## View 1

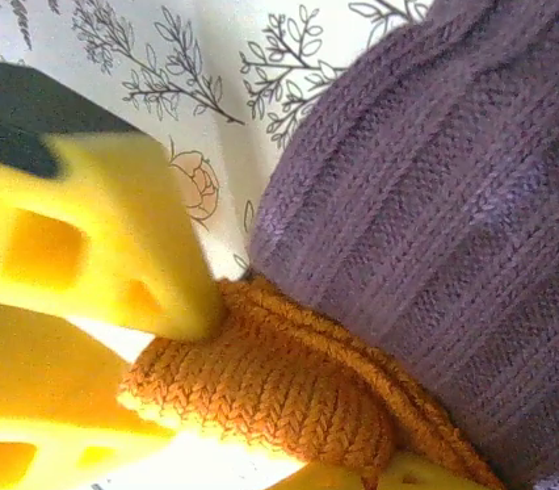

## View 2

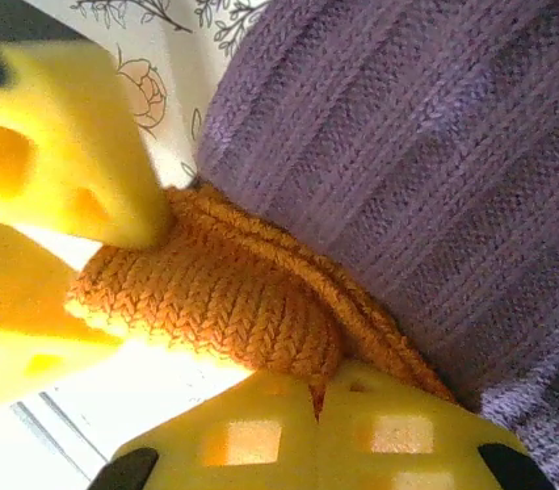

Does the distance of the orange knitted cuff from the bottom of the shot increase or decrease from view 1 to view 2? increase
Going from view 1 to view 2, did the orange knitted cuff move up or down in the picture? up
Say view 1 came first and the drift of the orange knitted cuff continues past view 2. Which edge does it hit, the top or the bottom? the top
